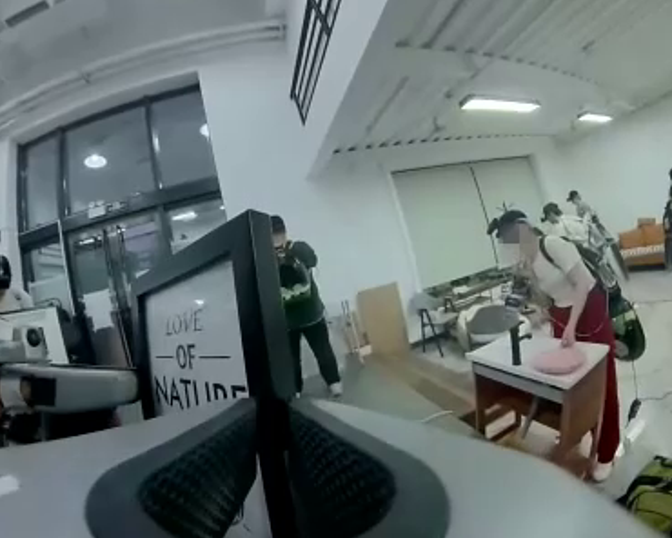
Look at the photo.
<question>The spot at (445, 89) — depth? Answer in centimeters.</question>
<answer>That's 265.0 centimeters.</answer>
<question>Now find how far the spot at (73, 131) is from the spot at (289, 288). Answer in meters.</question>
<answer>~4.548 meters</answer>
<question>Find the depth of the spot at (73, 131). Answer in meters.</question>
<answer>Close to 2.866 meters.</answer>
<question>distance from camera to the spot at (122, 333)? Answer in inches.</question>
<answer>I'd estimate 119.4 inches.</answer>
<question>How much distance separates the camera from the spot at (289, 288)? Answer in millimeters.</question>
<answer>The camera is 2124 millimeters from the spot at (289, 288).</answer>
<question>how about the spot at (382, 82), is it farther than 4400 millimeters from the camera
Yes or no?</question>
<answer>no</answer>
